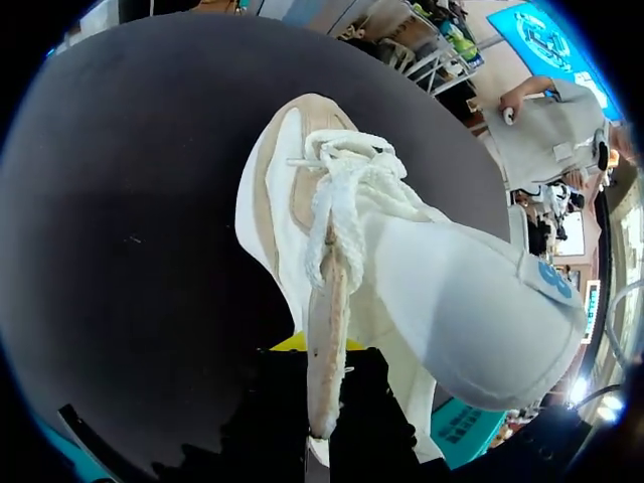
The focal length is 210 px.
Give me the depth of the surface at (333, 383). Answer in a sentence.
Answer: The camera is separated from the surface at (333, 383) by 59 millimeters.
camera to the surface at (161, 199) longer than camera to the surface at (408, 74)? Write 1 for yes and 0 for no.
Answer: 0
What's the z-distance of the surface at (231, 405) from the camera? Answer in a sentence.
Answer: The z-distance from the camera to the surface at (231, 405) is 138 millimeters.
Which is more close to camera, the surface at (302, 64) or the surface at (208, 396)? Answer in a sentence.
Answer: From the camera's viewpoint, the closer of the surface at (302, 64) and the surface at (208, 396) is the surface at (208, 396).
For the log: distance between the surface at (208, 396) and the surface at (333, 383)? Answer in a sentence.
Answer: The distance from the surface at (208, 396) to the surface at (333, 383) is 149 millimeters.
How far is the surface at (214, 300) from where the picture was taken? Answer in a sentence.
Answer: The range from the camera to the surface at (214, 300) is 144 millimeters.
